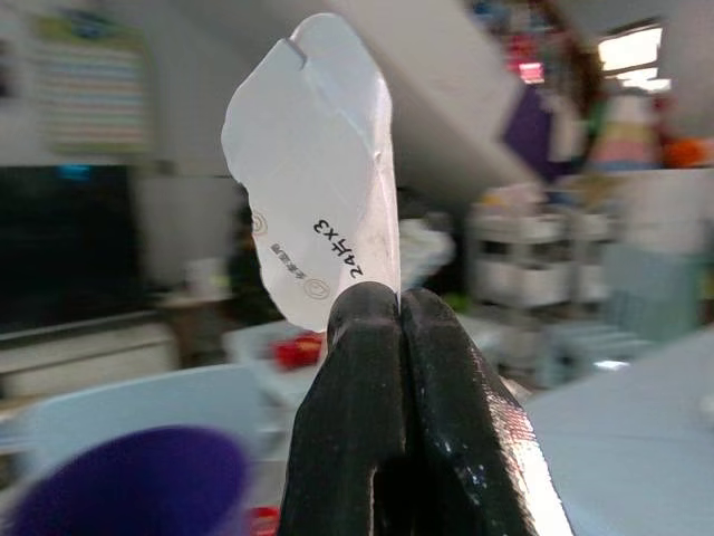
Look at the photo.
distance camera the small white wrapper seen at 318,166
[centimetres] 13.8
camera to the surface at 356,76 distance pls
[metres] 0.132
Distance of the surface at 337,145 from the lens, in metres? 0.134
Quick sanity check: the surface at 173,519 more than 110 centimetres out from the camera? No
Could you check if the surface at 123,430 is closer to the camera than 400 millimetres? No
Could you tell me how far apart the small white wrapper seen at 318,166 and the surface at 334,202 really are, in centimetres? 1.2
